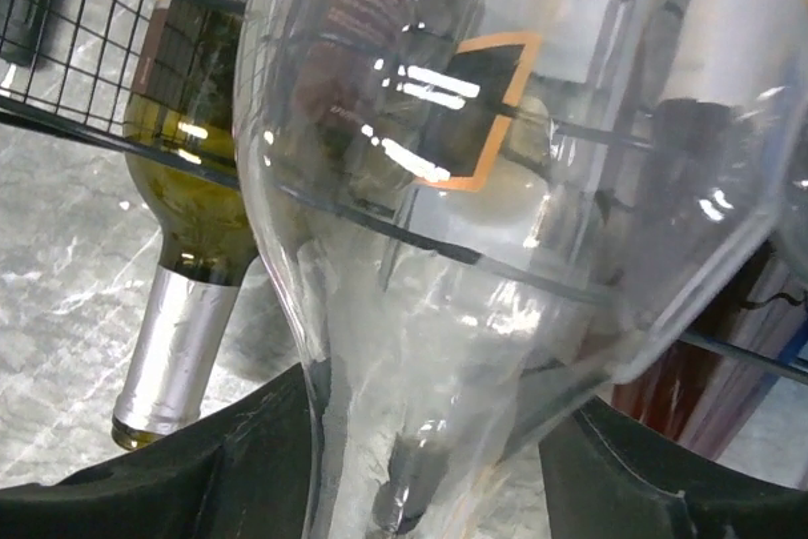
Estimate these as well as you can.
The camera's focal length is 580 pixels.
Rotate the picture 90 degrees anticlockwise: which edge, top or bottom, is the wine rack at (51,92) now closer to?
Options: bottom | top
bottom
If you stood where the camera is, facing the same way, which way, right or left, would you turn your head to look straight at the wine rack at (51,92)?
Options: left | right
left
